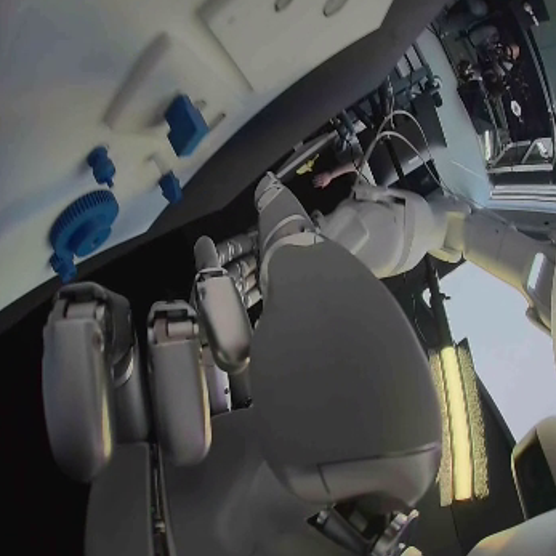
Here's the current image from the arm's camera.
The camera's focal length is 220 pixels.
Is the point at (217, 47) less than 3 inches away from where the picture was taken?
Answer: Nope
please estimate depth for the point at (253, 151)
(Unit: inches) Digits only.
Answer: 14.4
Work out how far the point at (167, 194) is from the camera's viewpoint. (Unit: inches) Digits only.
Answer: 7.8
